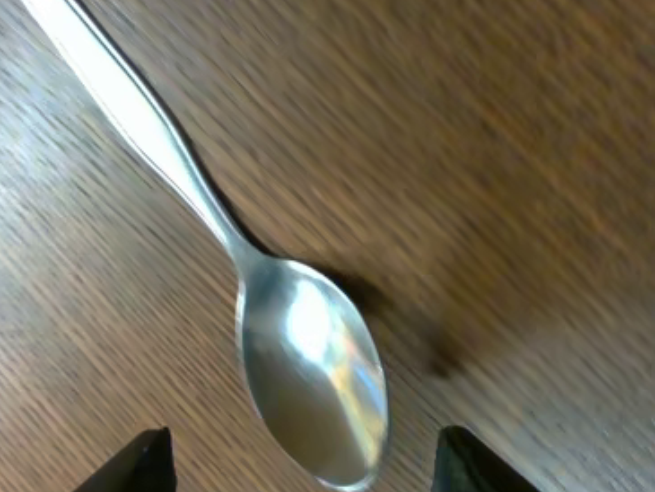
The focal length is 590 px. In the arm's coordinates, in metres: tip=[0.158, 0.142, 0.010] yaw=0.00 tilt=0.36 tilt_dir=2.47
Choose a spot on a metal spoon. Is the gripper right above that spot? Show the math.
Metal spoon: pixel (307, 361)
Spot straight below the gripper: (324, 422)
Offset right in the image ≈ -0.004 m
Offset up in the image ≈ 0.011 m
Image right, in the arm's axes = (cos(yaw), sin(yaw)) = (cos(0.00), sin(0.00)) = (1.000, 0.000)
Image up, in the arm's axes = (-sin(yaw), cos(yaw)) = (0.000, 1.000)
Move = offset right × image right + offset up × image up = -0.004 × (1.000, 0.000) + 0.011 × (0.000, 1.000) = (-0.004, 0.011) m
New position = tip + move = (0.158, 0.142) + (-0.004, 0.011) = (0.154, 0.153) m
Length of the move = √((-0.004)² + 0.011²) = 0.012 m
Lined up (within 0.02 m)? 0.012 < 0.02, so yes
